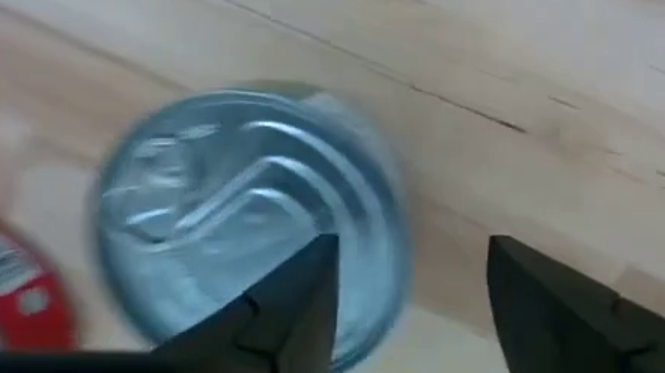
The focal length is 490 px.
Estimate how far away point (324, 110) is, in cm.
14.0
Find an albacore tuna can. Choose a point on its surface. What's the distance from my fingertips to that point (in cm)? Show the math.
Where the fingertips would meet: pixel (415, 254), depth ≈ 10.9 cm
Albacore tuna can: pixel (255, 169), depth ≈ 13.5 cm
Ahead = object depth − fingertip depth = 13.5 − 10.9 = 2.6 cm
Right of the fingertips ≈ -4.2 cm
Down from the fingertips ≈ -1.9 cm
Total distance = √(ahead² + right² + down²) = √(2.6² + (-4.2)² + (-1.9)²) = 5.3 cm
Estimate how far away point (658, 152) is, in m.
0.133
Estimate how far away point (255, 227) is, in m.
0.139
